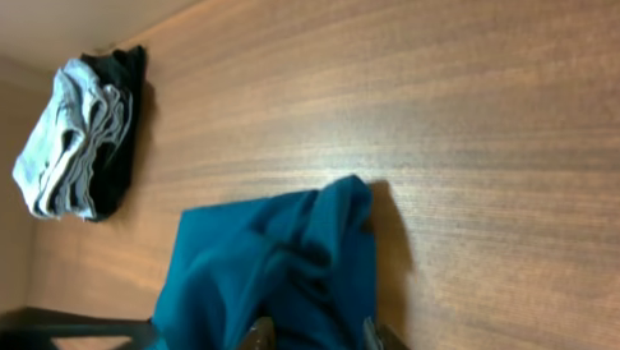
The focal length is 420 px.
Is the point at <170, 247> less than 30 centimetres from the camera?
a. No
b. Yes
a
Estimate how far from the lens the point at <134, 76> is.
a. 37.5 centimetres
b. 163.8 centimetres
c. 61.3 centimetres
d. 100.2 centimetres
c
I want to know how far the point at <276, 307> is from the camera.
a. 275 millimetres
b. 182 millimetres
a
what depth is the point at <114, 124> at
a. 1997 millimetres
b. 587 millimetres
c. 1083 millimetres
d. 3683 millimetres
b
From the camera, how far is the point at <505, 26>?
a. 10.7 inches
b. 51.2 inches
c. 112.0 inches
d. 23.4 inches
a
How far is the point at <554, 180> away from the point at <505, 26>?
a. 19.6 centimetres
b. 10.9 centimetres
b
